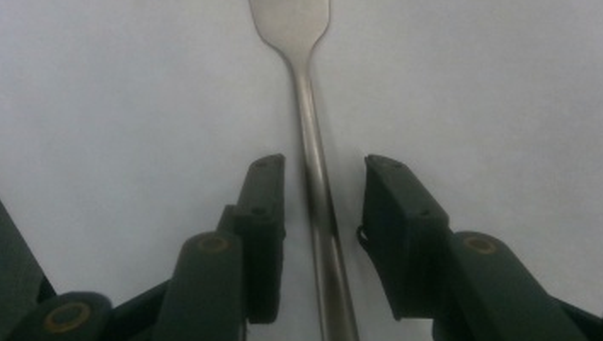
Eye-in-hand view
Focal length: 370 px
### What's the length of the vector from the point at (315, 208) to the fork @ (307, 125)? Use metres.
0.026 m

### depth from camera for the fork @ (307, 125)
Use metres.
0.113 m

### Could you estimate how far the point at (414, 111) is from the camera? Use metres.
0.114 m

